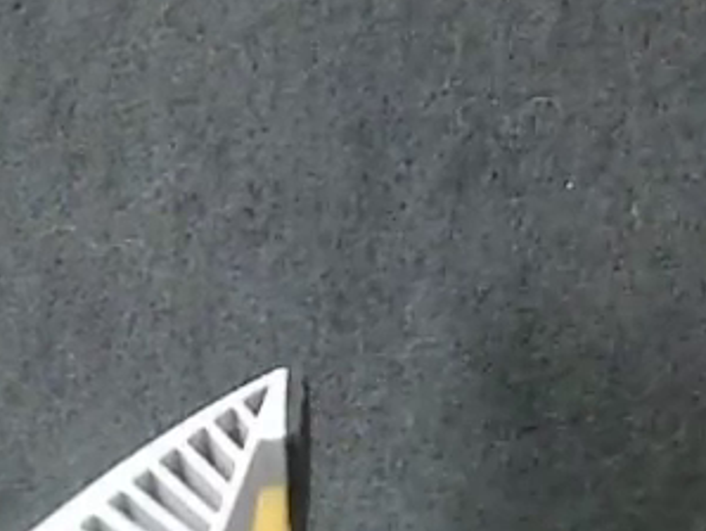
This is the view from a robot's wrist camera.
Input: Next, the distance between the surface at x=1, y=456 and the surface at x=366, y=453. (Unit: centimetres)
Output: I get 6.0 cm.
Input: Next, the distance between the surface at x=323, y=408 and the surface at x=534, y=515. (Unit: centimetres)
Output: I get 3.3 cm.
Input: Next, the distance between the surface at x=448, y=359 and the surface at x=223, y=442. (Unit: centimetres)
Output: I get 4.6 cm.
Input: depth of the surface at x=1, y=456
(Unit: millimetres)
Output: Close to 172 mm.
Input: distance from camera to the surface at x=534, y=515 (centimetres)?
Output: About 14.5 cm.
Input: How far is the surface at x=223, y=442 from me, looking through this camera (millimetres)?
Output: The camera is 115 mm from the surface at x=223, y=442.
